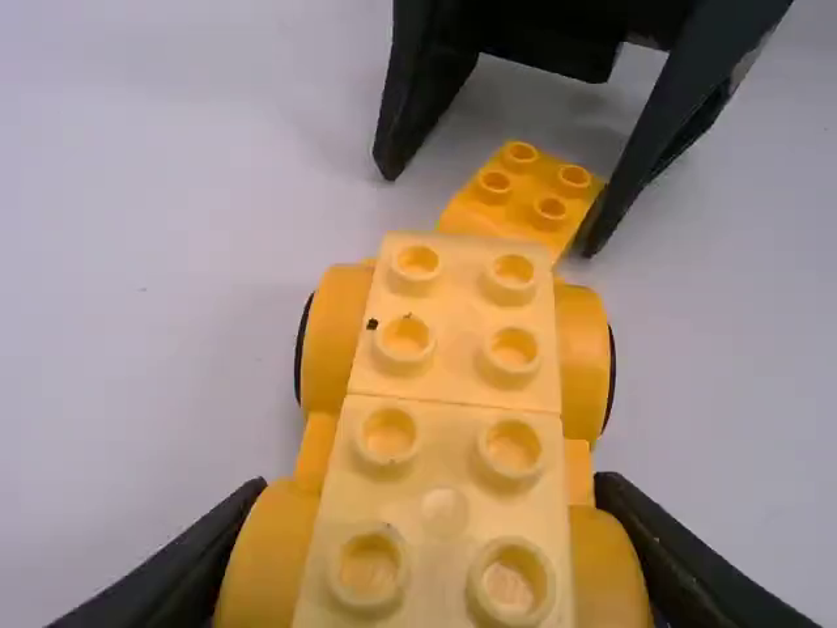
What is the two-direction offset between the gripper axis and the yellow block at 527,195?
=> Right 26 millimetres, up 42 millimetres.
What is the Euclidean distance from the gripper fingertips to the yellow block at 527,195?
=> 85 millimetres.
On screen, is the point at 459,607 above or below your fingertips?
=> Below.
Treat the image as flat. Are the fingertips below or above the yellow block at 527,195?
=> Below.
